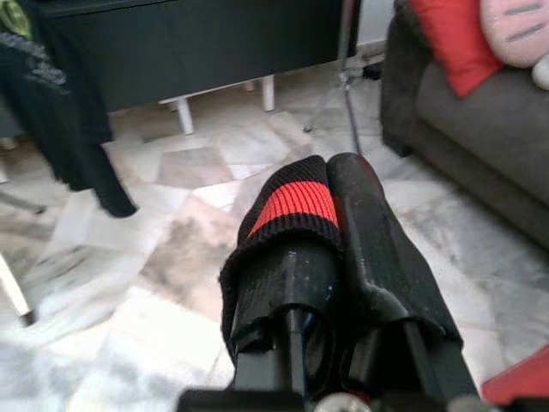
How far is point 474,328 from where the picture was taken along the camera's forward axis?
836mm

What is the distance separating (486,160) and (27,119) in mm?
1188

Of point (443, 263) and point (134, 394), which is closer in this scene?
point (134, 394)

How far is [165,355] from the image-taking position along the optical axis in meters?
0.816

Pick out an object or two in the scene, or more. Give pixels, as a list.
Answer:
- black garment (294, 226)

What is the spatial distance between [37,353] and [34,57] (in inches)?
26.31

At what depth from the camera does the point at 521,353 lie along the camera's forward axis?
2.605 feet

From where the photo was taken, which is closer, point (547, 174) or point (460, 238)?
point (547, 174)

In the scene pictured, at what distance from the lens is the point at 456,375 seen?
0.070 metres

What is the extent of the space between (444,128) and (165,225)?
897 mm

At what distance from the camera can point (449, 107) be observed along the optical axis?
3.167ft

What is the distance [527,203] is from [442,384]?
1022 mm

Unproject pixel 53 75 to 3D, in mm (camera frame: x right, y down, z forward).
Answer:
(-428, -244, 670)

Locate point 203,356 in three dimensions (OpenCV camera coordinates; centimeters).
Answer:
(-16.6, 36.1, 81.2)

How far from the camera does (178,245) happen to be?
104.4 cm

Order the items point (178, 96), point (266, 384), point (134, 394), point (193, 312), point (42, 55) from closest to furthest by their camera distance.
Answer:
point (266, 384) → point (42, 55) → point (134, 394) → point (193, 312) → point (178, 96)

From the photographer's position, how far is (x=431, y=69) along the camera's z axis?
3.242ft

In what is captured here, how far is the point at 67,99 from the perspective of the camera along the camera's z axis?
27.30 inches
